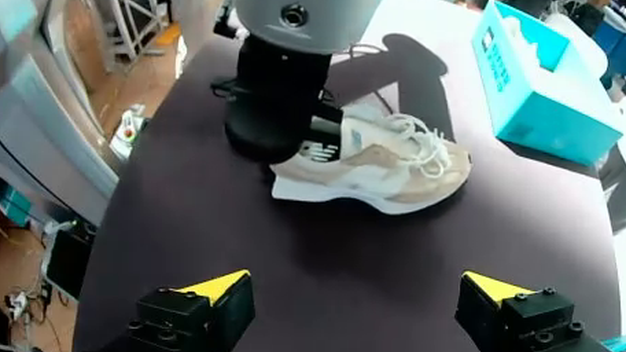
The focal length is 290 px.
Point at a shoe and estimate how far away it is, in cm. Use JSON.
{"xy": [397, 167], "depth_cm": 35.0}
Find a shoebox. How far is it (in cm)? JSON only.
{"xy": [549, 107], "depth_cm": 42.4}
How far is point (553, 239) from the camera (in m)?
0.42
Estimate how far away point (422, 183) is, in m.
0.38
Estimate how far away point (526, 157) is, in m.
0.51
